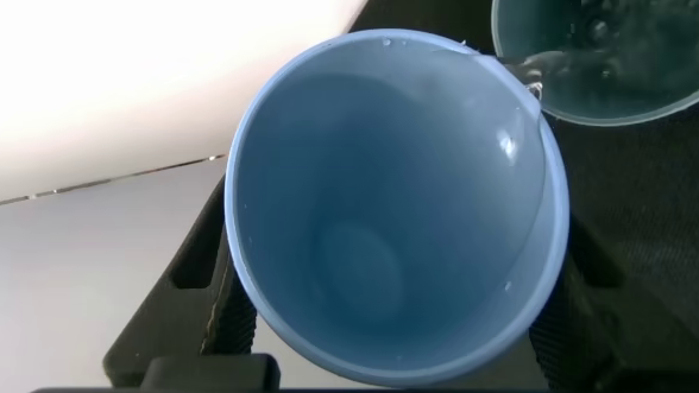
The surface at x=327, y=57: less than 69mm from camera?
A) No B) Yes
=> A)
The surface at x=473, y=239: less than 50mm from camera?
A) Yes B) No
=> B)
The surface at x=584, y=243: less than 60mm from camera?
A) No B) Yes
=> A)
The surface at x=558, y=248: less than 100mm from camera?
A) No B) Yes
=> B)
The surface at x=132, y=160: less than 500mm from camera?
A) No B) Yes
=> B)
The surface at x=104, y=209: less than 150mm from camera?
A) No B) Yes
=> A)
